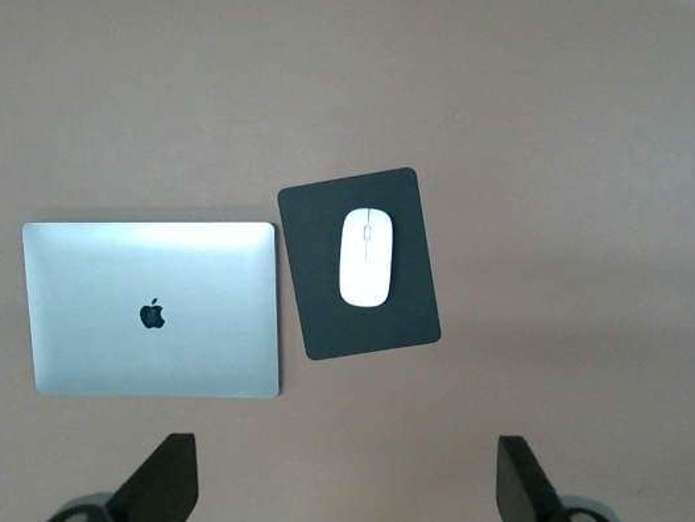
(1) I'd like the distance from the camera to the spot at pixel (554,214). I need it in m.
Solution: In this image, the depth of the spot at pixel (554,214) is roughly 0.579 m.
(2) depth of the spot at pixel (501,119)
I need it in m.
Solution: The camera sees the spot at pixel (501,119) at a depth of 0.573 m.
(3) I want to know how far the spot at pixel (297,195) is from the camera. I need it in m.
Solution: The picture puts the spot at pixel (297,195) at a depth of 0.601 m.
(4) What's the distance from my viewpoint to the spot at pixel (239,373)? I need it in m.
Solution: The spot at pixel (239,373) has a depth from the camera of 0.620 m.
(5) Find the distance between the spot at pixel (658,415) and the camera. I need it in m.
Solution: From the viewpoint of this photo, the spot at pixel (658,415) is 0.591 m away.
